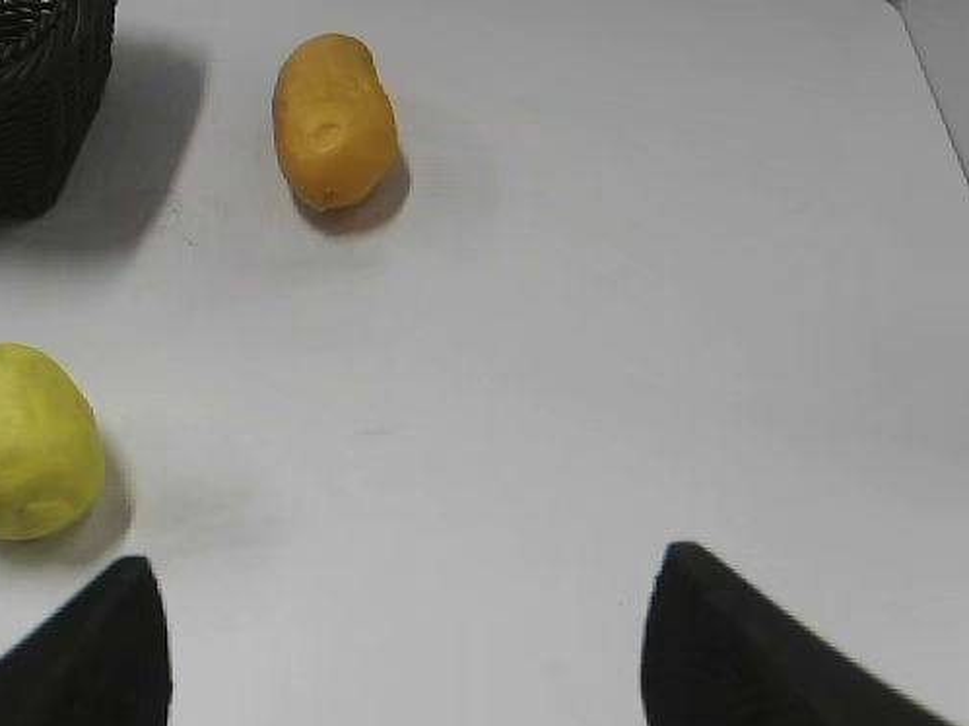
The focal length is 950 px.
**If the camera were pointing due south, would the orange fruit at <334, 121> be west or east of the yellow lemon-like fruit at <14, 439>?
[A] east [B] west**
B

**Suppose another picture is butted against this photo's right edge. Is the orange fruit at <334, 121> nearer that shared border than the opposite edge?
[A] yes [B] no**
B

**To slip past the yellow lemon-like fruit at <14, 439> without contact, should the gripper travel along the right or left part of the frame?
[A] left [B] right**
B

